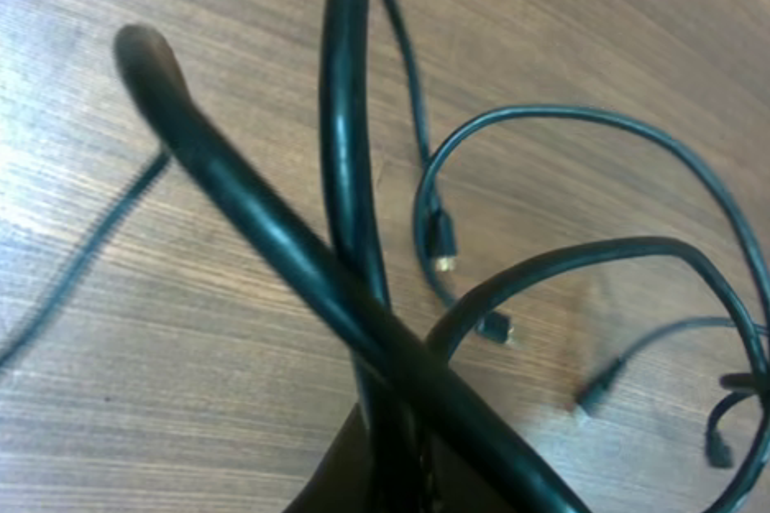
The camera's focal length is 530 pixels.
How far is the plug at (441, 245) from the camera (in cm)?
33.0
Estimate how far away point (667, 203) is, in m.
0.416
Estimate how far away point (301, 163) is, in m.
0.296
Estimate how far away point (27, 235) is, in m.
0.242
